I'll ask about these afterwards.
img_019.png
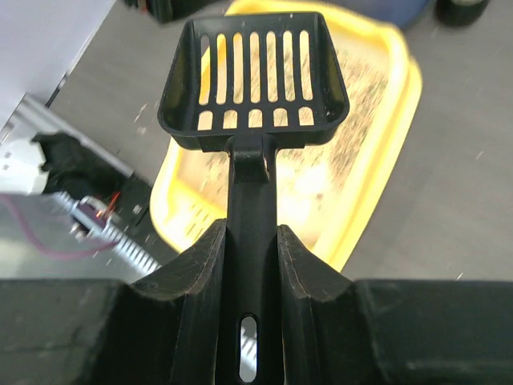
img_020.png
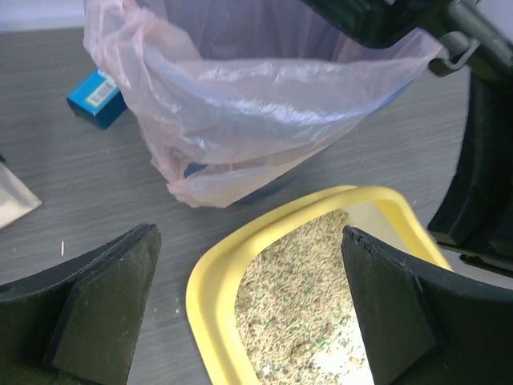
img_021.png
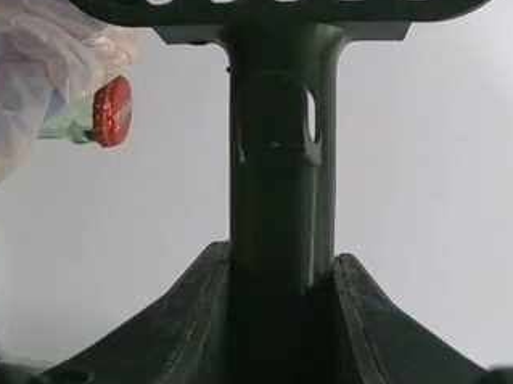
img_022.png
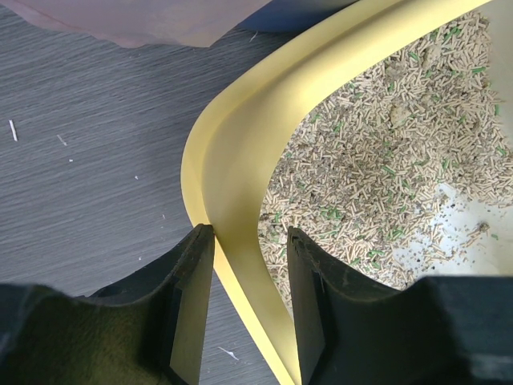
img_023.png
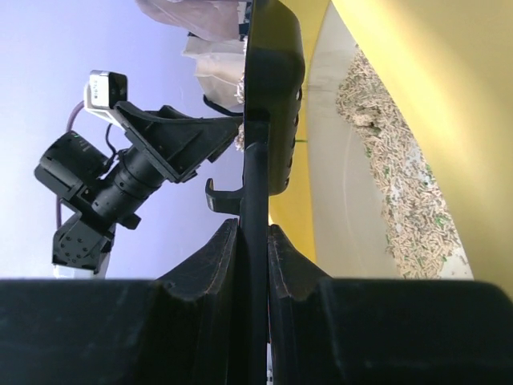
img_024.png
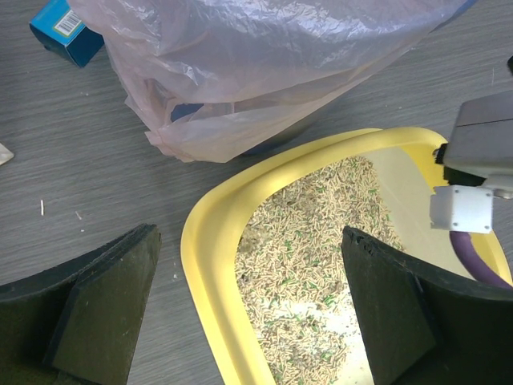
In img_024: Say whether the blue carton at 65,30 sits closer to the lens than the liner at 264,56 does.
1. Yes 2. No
2.
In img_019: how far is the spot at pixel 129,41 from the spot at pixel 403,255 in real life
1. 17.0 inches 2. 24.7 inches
2.
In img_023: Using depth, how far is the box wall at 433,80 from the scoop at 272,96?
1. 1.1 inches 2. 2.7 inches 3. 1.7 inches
2.
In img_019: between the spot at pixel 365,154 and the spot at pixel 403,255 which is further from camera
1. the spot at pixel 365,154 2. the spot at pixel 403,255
2.
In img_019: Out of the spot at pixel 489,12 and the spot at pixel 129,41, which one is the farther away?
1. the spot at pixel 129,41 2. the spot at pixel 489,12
1.
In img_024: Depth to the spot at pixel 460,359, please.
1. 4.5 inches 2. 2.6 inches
2.
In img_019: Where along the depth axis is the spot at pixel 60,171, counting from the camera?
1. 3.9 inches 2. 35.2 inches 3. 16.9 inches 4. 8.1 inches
3.
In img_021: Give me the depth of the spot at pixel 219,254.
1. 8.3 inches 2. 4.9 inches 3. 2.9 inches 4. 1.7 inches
2.
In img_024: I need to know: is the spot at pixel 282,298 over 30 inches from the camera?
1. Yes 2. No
2.
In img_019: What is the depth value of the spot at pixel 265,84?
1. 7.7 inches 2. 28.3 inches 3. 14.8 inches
1.
